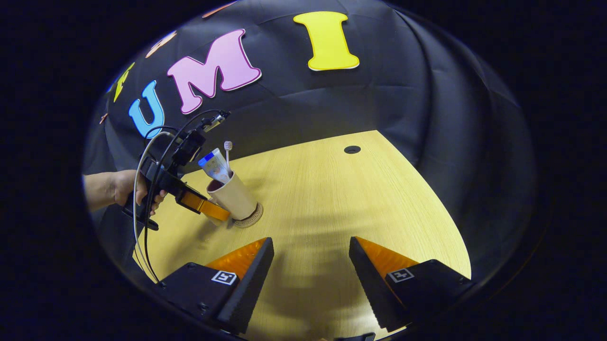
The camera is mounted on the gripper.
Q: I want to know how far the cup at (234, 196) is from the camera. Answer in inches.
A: Somewhere near 11.7 inches.
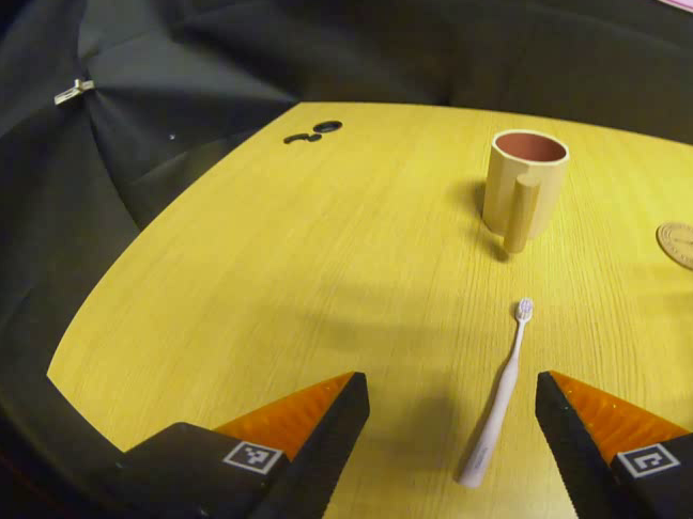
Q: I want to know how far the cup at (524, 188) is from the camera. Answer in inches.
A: Somewhere near 8.9 inches.
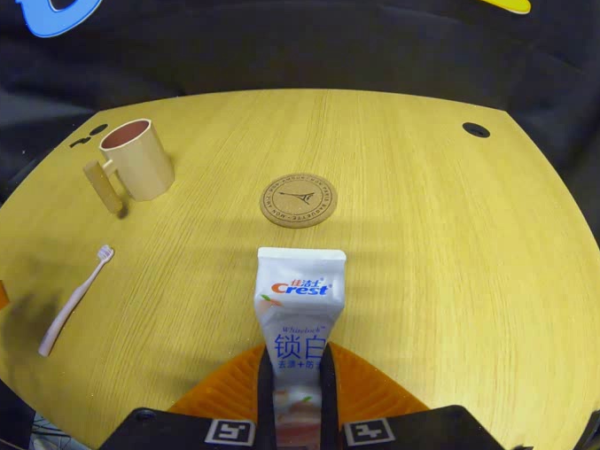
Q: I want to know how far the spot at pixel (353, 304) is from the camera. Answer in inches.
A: Somewhere near 10.1 inches.
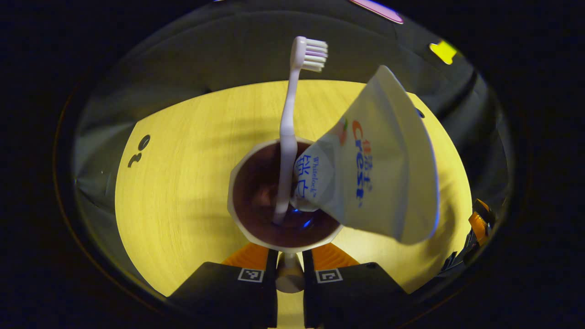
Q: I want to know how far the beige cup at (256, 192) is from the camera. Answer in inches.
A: Somewhere near 4.4 inches.
